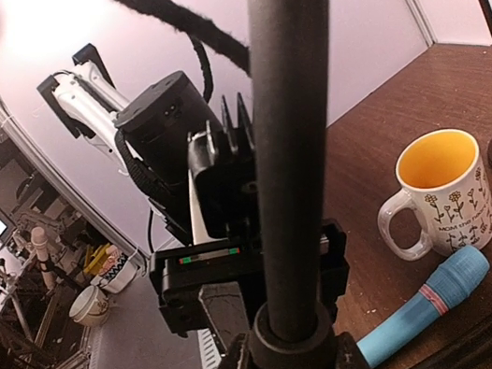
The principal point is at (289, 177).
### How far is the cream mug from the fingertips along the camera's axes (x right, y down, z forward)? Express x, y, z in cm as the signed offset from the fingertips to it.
(16.9, -5.8, 23.8)

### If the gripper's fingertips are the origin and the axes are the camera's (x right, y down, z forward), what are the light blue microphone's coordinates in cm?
(15.8, 4.0, 16.9)

